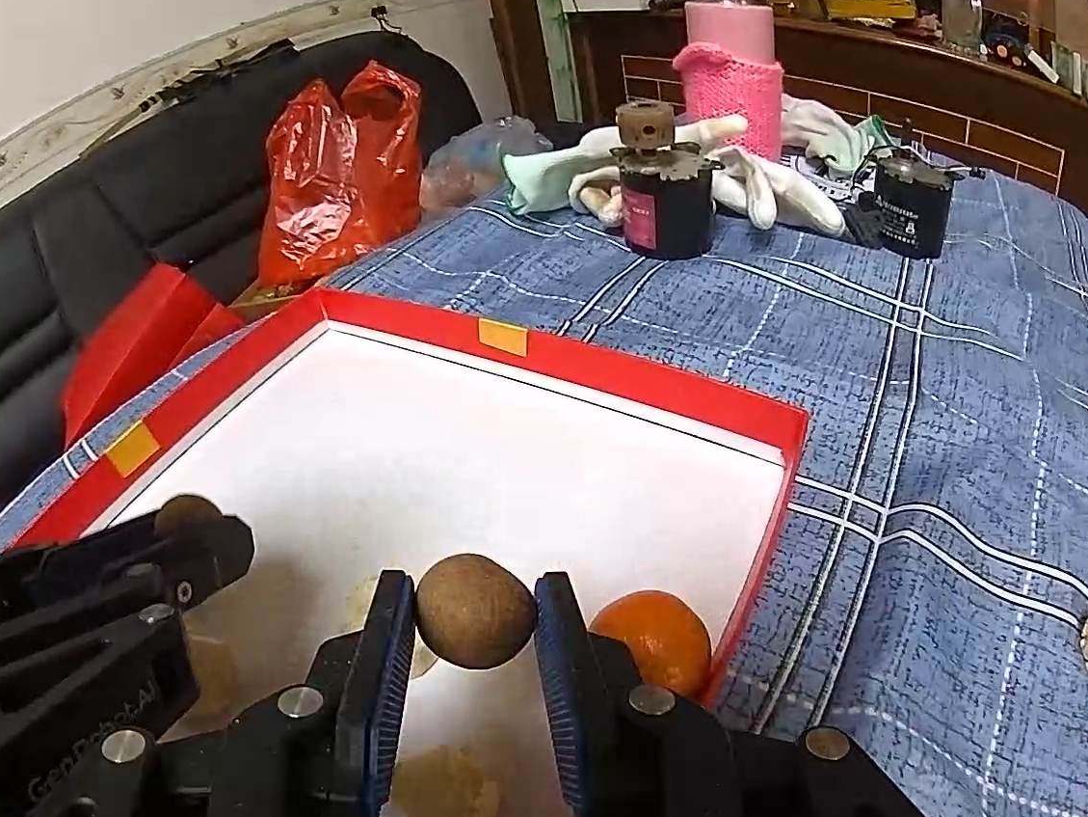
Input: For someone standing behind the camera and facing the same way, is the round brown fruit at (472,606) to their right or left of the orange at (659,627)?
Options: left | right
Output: left
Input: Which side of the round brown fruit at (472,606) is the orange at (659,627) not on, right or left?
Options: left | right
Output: left
